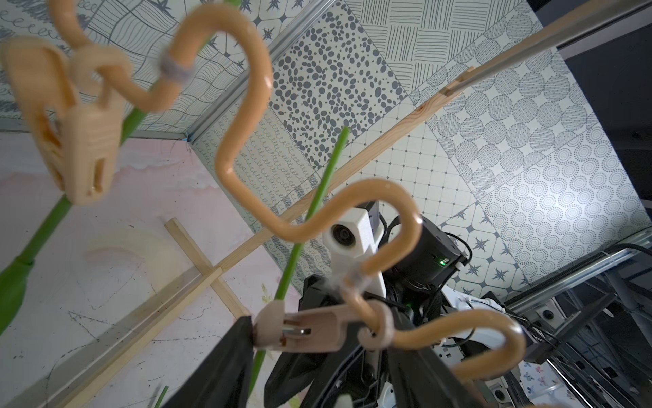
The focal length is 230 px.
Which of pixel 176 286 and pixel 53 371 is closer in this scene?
pixel 53 371

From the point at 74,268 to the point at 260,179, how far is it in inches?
19.69

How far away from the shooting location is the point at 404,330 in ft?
0.274

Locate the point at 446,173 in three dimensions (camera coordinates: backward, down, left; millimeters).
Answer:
(-674, -68, -370)

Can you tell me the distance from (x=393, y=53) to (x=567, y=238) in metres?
0.711

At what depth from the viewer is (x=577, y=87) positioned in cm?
58.3

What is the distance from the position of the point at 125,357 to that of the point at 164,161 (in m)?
0.431

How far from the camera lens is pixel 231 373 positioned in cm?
7.4

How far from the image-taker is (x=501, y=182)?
0.656 m

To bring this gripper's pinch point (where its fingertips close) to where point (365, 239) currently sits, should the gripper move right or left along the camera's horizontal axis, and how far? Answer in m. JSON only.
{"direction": "right", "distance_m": 0.033}

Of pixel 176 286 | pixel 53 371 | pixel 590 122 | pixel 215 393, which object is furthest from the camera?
pixel 590 122

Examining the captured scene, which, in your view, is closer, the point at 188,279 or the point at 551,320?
the point at 188,279

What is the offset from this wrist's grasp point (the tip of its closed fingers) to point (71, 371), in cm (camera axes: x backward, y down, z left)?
(-16.6, 13.5, 28.6)

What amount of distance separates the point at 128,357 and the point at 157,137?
0.514 m

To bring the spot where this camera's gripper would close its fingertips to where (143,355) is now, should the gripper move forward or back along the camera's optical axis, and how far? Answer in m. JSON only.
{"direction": "forward", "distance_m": 0.228}

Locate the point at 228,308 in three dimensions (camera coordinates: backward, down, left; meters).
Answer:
(-0.485, 0.218, 0.197)

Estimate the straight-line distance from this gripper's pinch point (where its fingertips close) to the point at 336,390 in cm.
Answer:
9.4

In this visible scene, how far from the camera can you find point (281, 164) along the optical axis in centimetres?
75.1

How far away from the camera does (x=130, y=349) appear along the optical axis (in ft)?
0.913

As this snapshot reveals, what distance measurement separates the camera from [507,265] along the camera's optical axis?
0.708 metres

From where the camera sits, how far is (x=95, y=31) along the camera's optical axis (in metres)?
0.344

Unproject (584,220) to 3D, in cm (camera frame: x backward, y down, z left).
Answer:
(-65.0, 5.9, -75.1)

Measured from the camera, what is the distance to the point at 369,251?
0.567ft

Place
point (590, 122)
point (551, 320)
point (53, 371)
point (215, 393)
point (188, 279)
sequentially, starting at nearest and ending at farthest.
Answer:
1. point (215, 393)
2. point (53, 371)
3. point (188, 279)
4. point (590, 122)
5. point (551, 320)

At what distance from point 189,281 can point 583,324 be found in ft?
2.940

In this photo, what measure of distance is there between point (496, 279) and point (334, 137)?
0.664 m

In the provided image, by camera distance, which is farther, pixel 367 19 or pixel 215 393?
pixel 367 19
